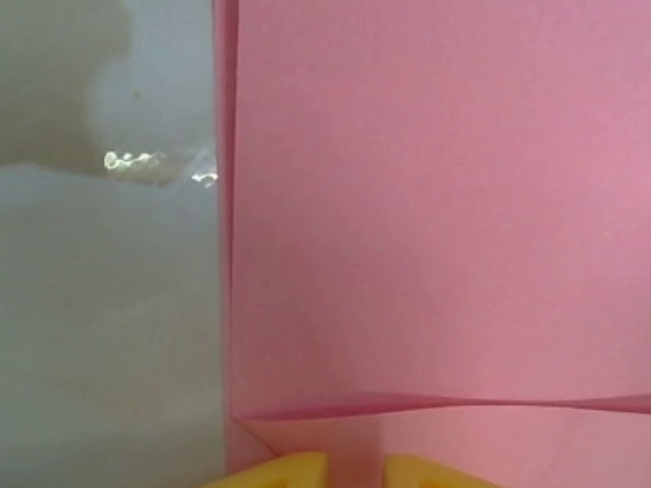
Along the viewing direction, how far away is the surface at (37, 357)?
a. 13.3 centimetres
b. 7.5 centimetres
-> b
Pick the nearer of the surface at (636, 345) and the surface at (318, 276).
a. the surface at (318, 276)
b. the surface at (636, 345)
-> a
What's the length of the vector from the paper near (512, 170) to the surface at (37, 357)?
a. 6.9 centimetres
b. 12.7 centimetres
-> a
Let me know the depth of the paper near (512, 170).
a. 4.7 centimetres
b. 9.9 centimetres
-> b
